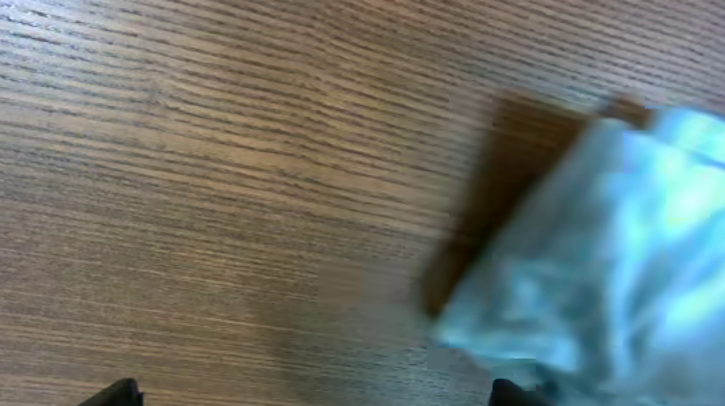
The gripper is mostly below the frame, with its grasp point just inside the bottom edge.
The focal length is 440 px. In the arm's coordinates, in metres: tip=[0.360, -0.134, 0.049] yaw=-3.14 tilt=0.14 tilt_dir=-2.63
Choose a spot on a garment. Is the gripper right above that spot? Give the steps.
Garment: pixel (600, 307)
Going straight down, the gripper lands at: (295, 276)
Error right in the image ≈ 0.101 m
Error up in the image ≈ -0.006 m
Image right, in the arm's axes = (cos(yaw), sin(yaw)) = (cos(-3.14), sin(-3.14)) = (-1.000, -0.002)
Image up, in the arm's axes = (-sin(yaw), cos(yaw)) = (0.002, -1.000)
Move = error right × image right + error up × image up = 0.101 × (-1.000, -0.002) + (-0.006) × (0.002, -1.000) = (-0.101, 0.006) m
New position = tip + move = (0.360, -0.134) + (-0.101, 0.006) = (0.259, -0.128) m
Length of the move = √((-0.101)² + 0.006²) = 0.101 m
Lined up (within 0.02 m)? 0.101 ≥ 0.02, so no
